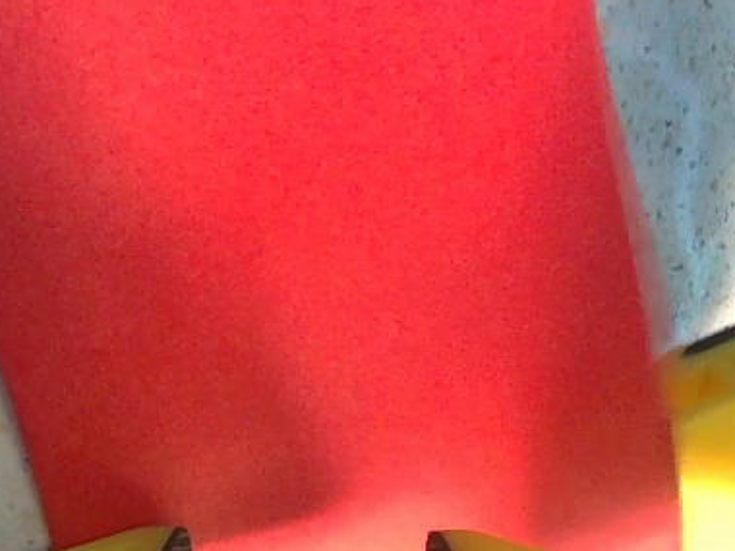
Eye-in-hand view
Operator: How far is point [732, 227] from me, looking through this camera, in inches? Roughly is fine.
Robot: Roughly 8 in.
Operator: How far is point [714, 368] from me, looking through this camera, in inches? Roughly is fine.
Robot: Roughly 6 in.
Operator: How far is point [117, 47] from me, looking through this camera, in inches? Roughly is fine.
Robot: Roughly 3 in.
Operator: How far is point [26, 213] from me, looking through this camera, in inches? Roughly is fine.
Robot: Roughly 3 in.
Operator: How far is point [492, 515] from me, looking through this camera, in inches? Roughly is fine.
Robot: Roughly 5 in.
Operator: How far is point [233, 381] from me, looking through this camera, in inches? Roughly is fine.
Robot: Roughly 4 in.
